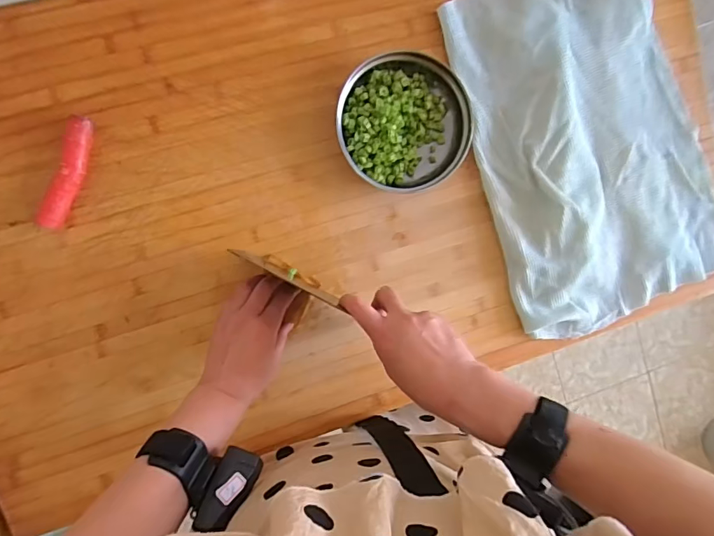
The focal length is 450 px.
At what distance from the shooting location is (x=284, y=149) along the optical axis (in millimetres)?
534

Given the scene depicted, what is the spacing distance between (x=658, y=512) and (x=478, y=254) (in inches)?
13.20

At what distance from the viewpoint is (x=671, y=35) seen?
2.008 ft

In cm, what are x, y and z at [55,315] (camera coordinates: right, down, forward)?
(-33.8, 5.3, 50.8)

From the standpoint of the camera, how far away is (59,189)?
47.7cm

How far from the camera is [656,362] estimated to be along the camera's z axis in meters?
1.596

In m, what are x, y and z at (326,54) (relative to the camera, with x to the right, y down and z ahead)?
(-0.036, -0.253, 0.537)

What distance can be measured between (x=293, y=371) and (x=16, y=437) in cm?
31.6

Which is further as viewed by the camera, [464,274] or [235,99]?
[464,274]

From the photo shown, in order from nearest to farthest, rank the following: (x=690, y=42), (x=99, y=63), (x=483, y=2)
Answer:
(x=99, y=63), (x=483, y=2), (x=690, y=42)

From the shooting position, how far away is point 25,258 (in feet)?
1.638

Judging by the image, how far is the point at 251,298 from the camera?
1.565ft

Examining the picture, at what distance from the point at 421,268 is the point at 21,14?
0.527 metres

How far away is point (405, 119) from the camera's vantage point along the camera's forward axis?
1.735 ft

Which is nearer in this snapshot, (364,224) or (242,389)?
(242,389)

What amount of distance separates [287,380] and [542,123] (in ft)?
1.452

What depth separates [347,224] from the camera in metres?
0.549

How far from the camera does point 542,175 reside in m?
0.554

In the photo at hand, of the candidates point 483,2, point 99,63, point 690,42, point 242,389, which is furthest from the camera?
point 690,42

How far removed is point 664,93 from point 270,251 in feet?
1.836

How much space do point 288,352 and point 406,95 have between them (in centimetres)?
33.7

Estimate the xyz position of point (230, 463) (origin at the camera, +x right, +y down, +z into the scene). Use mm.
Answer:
(-109, 169, 393)

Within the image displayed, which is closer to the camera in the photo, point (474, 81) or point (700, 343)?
point (474, 81)
